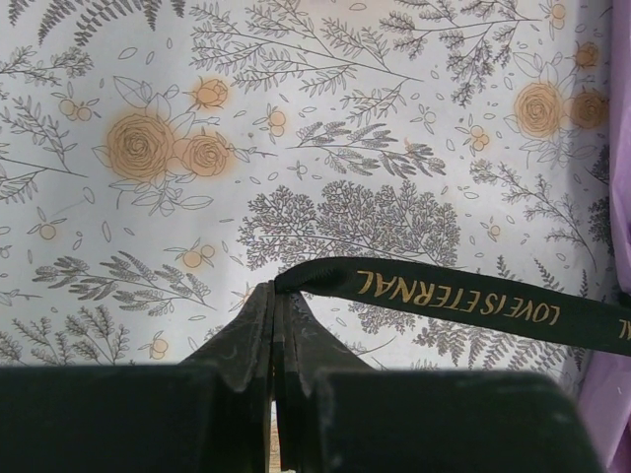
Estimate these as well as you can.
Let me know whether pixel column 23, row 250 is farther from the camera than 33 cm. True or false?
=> False.
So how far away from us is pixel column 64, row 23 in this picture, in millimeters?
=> Roughly 245 mm.
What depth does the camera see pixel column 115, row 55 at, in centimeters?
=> Maybe 25 cm.
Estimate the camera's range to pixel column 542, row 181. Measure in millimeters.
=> Approximately 320 mm.
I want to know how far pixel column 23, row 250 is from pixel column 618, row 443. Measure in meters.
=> They're about 0.41 m apart.
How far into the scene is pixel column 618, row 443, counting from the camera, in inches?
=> 12 in, roughly.
